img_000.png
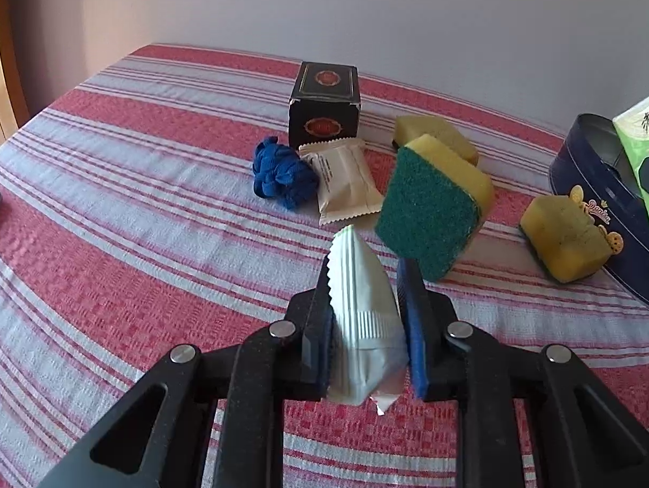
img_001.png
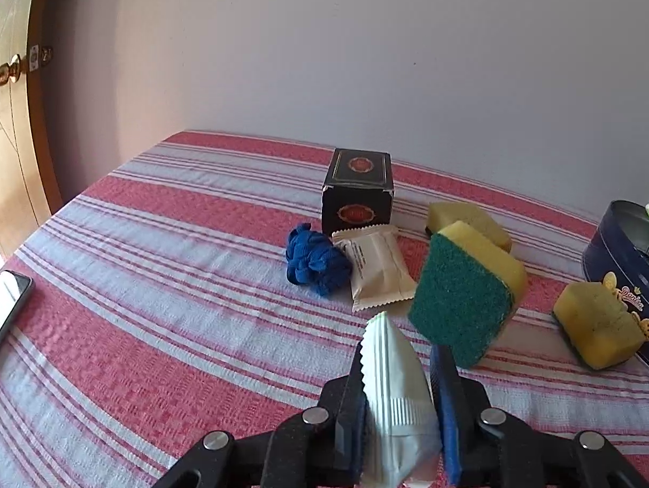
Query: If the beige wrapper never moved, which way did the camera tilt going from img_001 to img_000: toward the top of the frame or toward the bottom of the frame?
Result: toward the bottom of the frame
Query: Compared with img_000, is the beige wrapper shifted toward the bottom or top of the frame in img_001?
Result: bottom
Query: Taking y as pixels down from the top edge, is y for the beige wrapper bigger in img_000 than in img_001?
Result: no
